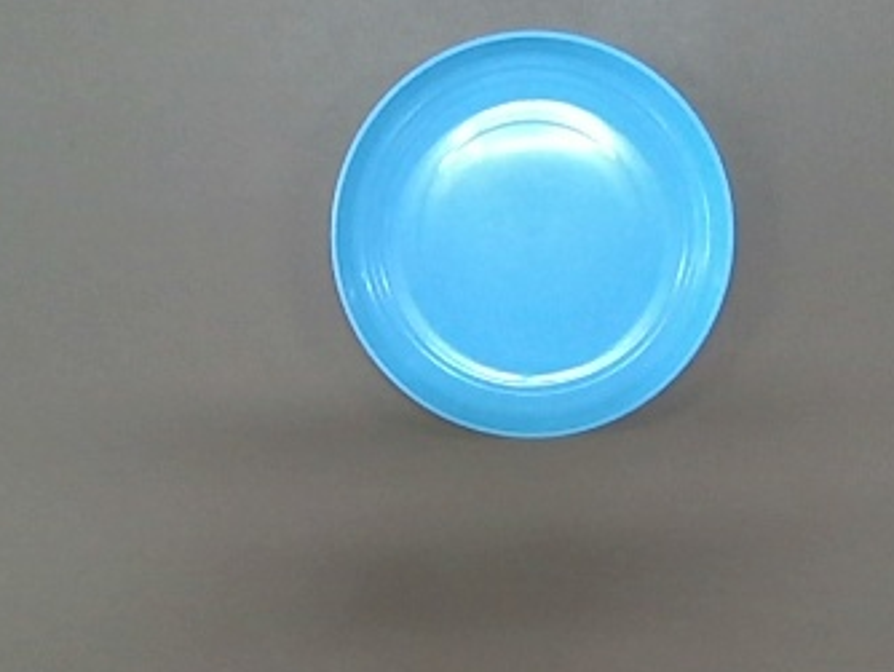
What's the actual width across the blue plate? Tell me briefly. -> I'd put it at 19.6 centimeters.
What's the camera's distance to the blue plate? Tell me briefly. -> 52.5 centimeters, roughly.
